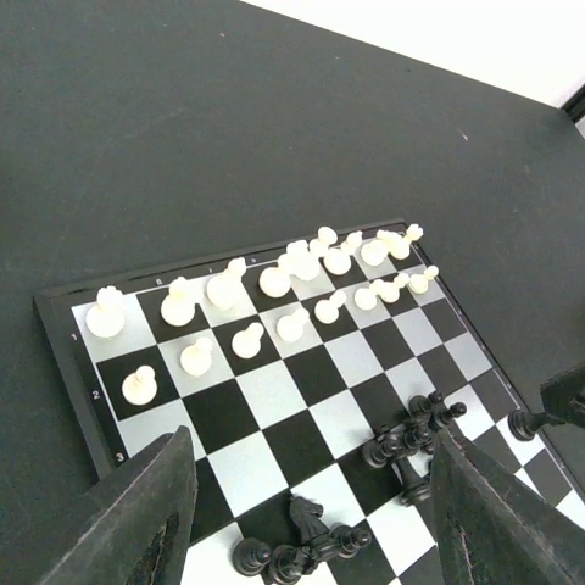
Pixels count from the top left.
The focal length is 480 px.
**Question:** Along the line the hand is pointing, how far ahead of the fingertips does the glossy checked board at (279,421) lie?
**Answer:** Still 13.0 cm.

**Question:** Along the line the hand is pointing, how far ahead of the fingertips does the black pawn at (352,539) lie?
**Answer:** Still 7.9 cm.

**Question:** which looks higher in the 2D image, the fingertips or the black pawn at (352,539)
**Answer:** In the 2D image, the fingertips appear higher than the black pawn at (352,539).

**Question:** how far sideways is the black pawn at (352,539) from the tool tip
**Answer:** 1.7 cm right.

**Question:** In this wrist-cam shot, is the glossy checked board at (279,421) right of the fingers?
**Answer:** nope

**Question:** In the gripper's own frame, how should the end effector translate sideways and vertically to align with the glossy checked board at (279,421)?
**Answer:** The gripper should go 2.0 cm left and 10.0 cm down.

